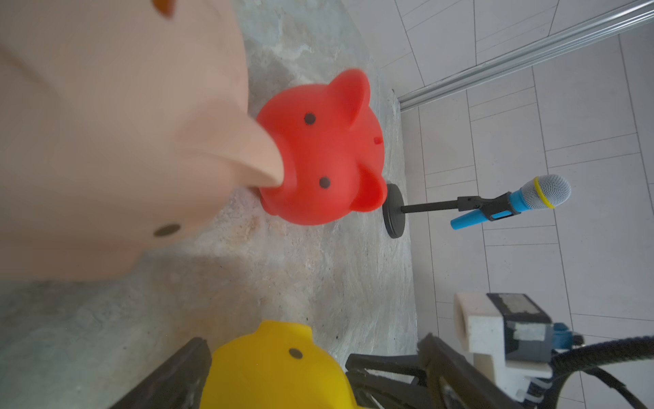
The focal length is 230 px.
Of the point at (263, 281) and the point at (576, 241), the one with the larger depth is the point at (576, 241).
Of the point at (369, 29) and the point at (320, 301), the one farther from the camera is the point at (369, 29).
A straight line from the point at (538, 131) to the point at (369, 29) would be 46.8 cm long.
